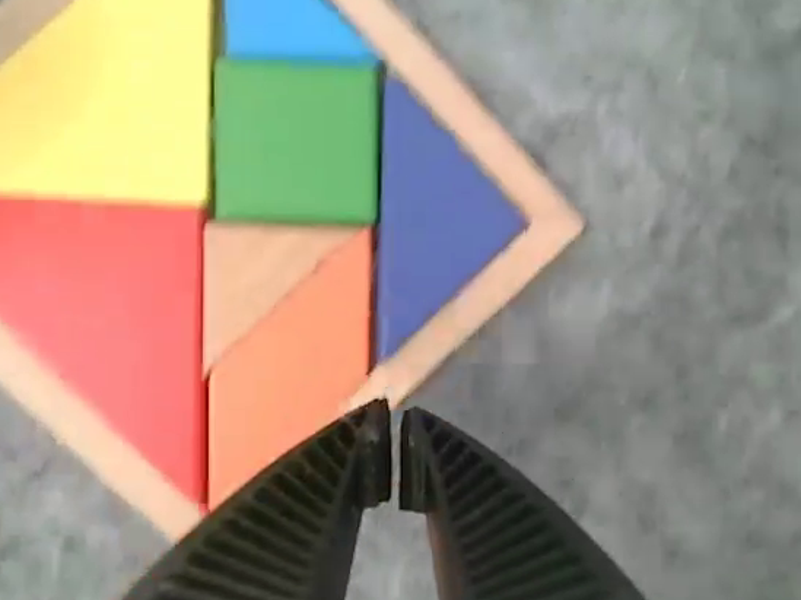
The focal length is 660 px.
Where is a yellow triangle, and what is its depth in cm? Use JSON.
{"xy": [102, 104], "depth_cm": 14.8}
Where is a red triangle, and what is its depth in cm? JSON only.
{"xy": [82, 308], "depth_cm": 14.6}
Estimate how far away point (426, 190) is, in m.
0.155
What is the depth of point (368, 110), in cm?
15.0
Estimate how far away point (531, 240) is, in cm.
15.9
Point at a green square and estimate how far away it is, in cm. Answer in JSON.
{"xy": [295, 137], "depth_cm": 14.8}
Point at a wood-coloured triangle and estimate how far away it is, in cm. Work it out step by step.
Pixel: (258, 266)
Edge pixels: (209, 224), (280, 300)
Size in pixels = √((280 - 209)² + (300 - 224)²) = 104 px
Real size ≈ 2.3 cm
Distance = focal length × real size / size in pixels = 660 × 2.3 / 104 = 14.6 cm
